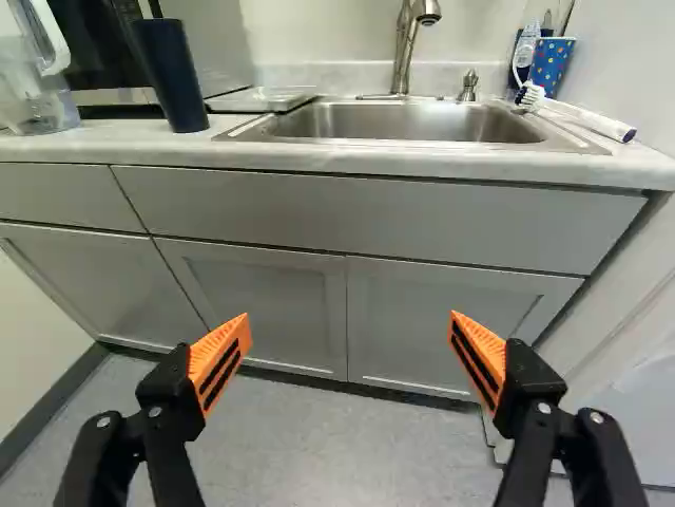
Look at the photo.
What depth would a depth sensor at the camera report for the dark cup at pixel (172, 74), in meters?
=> 0.423
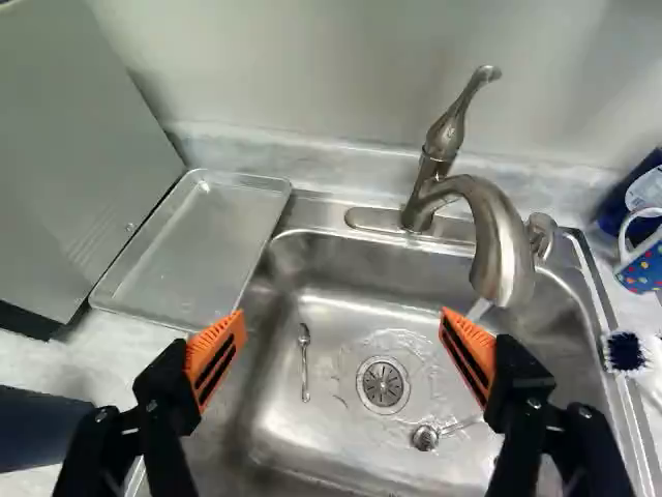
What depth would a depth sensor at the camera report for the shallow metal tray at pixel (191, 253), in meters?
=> 0.444
